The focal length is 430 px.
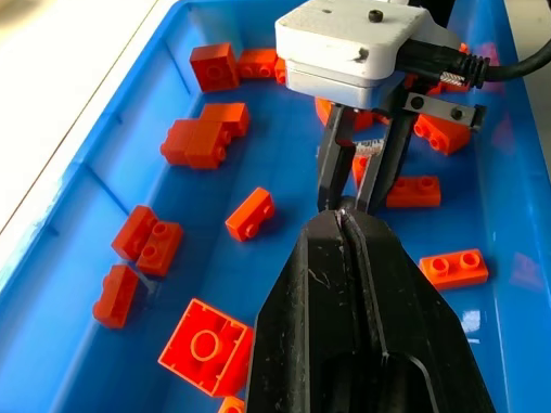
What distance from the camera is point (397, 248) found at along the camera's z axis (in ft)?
0.242

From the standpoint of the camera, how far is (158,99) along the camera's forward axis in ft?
0.965

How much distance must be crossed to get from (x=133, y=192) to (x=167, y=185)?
25 mm

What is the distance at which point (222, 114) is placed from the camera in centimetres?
29.8

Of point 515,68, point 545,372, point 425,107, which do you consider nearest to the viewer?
point 545,372

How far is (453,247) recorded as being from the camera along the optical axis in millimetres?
220

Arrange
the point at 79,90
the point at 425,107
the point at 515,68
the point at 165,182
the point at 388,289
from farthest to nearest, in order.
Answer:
the point at 79,90 > the point at 165,182 > the point at 425,107 > the point at 515,68 > the point at 388,289

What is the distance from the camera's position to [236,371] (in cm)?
18.8

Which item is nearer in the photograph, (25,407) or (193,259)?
(25,407)

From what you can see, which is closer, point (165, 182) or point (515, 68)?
point (515, 68)

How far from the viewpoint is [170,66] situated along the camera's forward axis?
0.308m

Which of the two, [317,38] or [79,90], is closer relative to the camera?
[317,38]

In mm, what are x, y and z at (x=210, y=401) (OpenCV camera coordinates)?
(-30, 92, 205)

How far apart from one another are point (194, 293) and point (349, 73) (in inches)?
5.84

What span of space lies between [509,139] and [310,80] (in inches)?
4.20

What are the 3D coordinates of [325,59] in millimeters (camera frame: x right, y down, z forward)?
(18, -52, 149)

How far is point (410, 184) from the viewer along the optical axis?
0.780 ft

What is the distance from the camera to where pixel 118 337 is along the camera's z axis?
230 mm

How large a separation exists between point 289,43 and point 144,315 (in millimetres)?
163

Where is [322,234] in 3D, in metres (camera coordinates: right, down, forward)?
(0.009, 0.005, 0.079)

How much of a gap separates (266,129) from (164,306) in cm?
13.8

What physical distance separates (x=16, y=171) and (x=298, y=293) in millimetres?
330

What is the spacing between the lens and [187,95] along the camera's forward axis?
0.328 metres
